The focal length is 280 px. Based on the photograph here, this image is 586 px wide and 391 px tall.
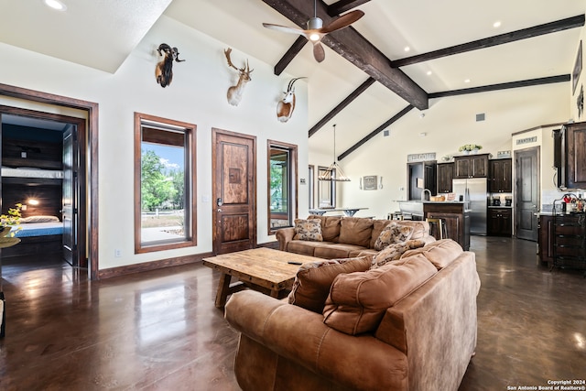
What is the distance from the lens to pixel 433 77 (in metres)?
7.54

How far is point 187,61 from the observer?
4.86 m

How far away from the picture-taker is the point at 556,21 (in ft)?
15.7

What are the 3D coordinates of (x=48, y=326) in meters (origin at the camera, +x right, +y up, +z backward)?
(-2.18, -1.17, -2.54)

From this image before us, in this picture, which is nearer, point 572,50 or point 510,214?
point 572,50

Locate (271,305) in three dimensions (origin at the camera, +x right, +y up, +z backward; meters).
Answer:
(-0.11, -0.56, -1.46)

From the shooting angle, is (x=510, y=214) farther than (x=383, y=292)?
Yes

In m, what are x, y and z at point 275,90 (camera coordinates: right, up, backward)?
(-0.40, 2.35, -6.34)

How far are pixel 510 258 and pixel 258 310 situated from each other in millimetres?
5790

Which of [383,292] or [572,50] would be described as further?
[572,50]

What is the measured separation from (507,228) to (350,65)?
21.0ft

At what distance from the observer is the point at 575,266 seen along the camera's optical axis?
4309 mm

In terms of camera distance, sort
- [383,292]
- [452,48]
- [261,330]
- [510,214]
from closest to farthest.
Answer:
1. [383,292]
2. [261,330]
3. [452,48]
4. [510,214]

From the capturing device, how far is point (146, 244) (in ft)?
15.0

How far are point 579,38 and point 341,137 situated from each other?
239 inches

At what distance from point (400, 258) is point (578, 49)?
6742 millimetres

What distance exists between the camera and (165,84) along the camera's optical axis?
4578mm

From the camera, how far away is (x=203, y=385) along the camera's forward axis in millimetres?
1737

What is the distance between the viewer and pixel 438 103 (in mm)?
8906

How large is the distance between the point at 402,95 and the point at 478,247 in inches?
168

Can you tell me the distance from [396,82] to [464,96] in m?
3.13

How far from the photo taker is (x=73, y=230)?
4.76 m

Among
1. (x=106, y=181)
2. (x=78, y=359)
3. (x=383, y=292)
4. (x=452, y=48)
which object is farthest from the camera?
(x=452, y=48)
